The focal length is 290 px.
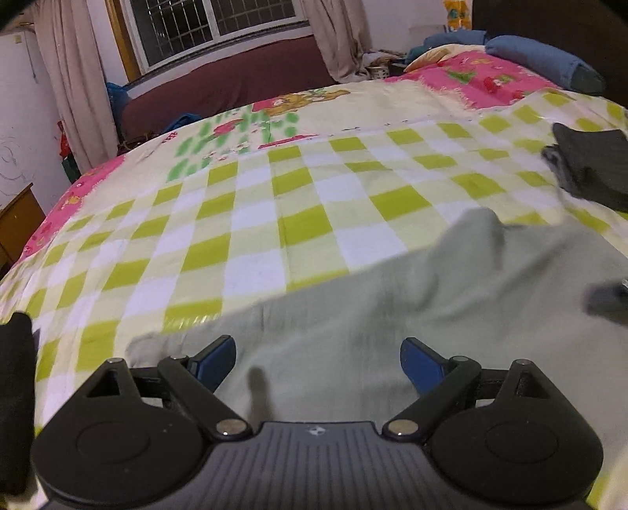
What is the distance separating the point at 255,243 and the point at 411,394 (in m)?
0.215

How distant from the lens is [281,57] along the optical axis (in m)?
1.537

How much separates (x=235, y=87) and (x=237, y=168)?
1622 millimetres

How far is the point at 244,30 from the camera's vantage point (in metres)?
1.517

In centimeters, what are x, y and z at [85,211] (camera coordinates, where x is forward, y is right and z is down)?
(51.8, -54.3, -14.9)

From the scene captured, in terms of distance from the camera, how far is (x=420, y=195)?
0.301 metres

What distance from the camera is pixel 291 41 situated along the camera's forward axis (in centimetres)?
148.5

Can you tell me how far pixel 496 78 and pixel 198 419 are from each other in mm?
864

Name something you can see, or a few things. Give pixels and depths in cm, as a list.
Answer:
- checked bedsheet (243, 220): 33.2 cm

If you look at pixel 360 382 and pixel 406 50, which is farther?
pixel 406 50

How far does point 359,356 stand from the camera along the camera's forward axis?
155mm

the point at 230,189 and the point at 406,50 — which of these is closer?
the point at 230,189

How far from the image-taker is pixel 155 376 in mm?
85

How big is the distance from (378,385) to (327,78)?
2.017 metres

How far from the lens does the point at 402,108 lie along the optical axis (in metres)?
0.552

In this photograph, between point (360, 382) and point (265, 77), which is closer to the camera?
point (360, 382)

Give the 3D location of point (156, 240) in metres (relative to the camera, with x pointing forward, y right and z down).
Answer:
(0.344, -0.211, -0.045)

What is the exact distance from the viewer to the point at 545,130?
395 mm
